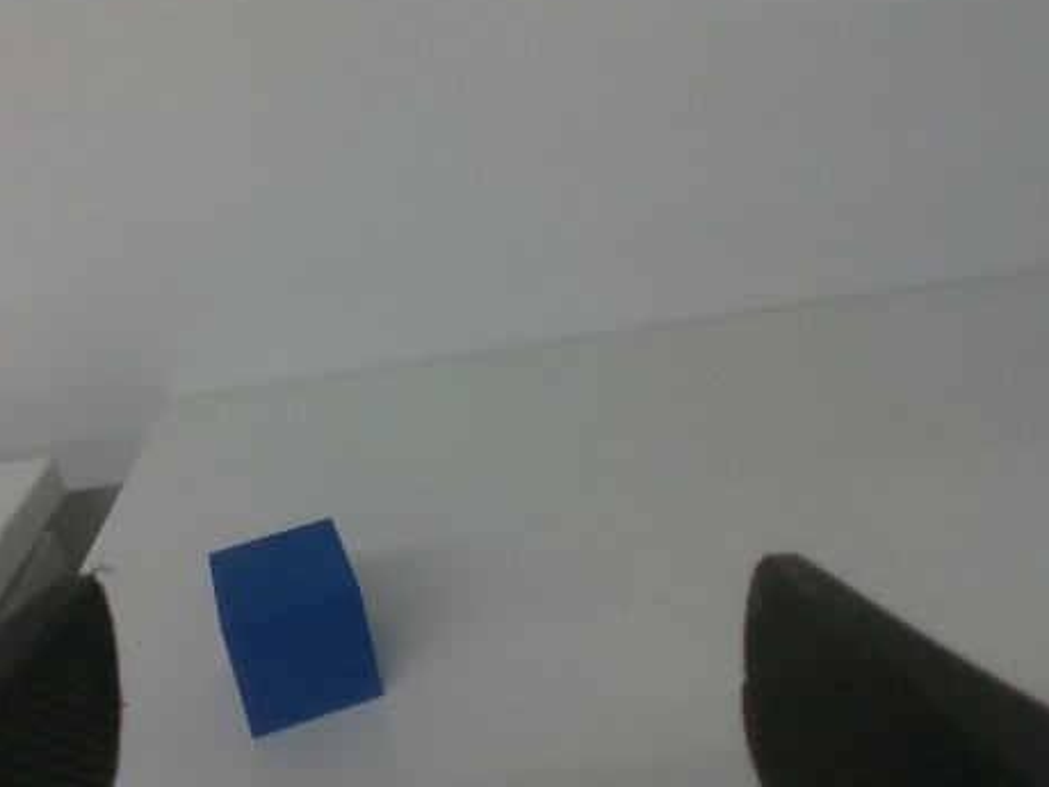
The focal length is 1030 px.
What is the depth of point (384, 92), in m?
0.576
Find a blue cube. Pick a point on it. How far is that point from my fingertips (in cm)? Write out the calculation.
Where the fingertips would meet: at (440, 629), depth ≈ 11.9 cm
Blue cube: at (295, 623), depth ≈ 35.8 cm
Ahead = object depth − fingertip depth = 35.8 − 11.9 = 23.9 cm
Right of the fingertips ≈ -4.3 cm
Down from the fingertips ≈ 5.6 cm
Straight-line distance = √(ahead² + right² + down²) = √(23.9² + (-4.3)² + 5.6²) = 24.9 cm
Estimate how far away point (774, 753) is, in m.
0.111
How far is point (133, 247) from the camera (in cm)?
62.0
